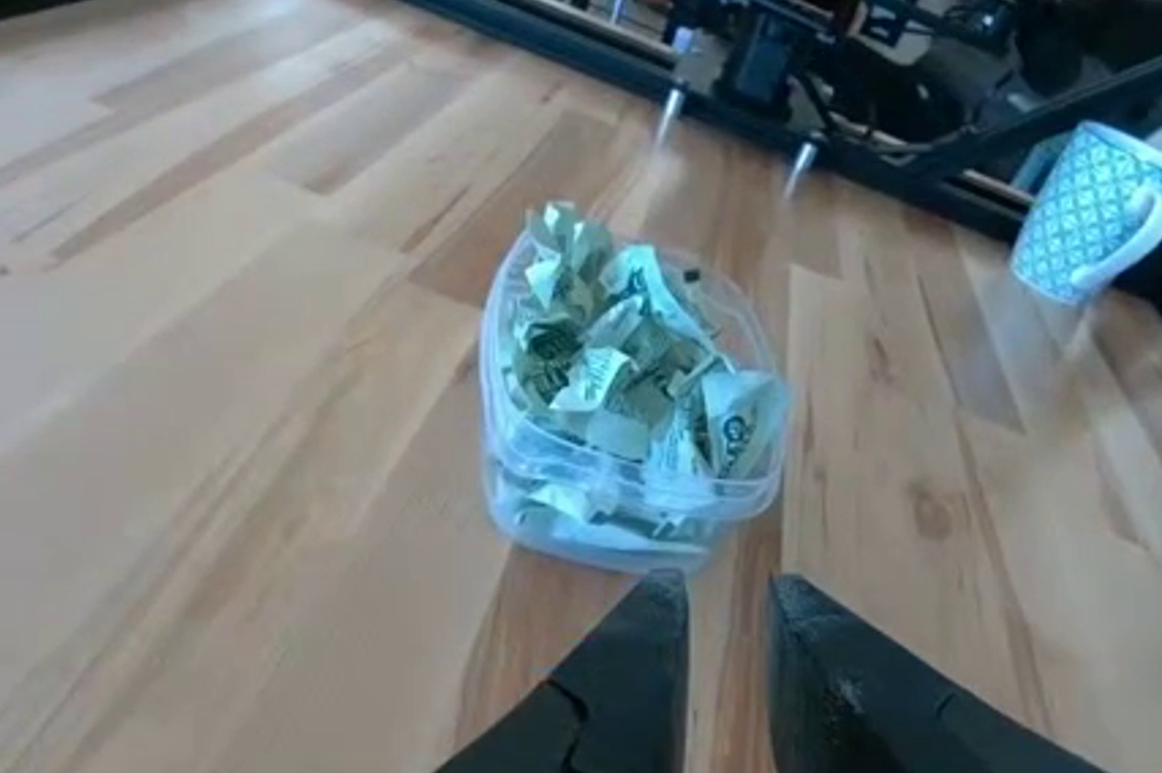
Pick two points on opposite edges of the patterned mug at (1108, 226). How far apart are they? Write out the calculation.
Actual span ≈ 8.6 cm
Edge pixels: (1041, 191), (1152, 250)
Apparent span = sqrt((1152 - 1041)^2 + (250 - 191)^2) = 126 px
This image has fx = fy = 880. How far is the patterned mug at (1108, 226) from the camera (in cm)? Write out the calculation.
Distance from the camera = focal length * actual span / apparent span = 880 * 8.6 / 126 = 60.1 cm
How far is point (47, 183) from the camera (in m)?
0.331
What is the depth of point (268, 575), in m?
0.232
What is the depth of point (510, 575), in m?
0.261
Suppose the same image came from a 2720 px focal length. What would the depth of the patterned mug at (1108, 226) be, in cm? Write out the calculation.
Distance from the camera = focal length * actual span / apparent span = 2720 * 8.6 / 126 = 185.7 cm
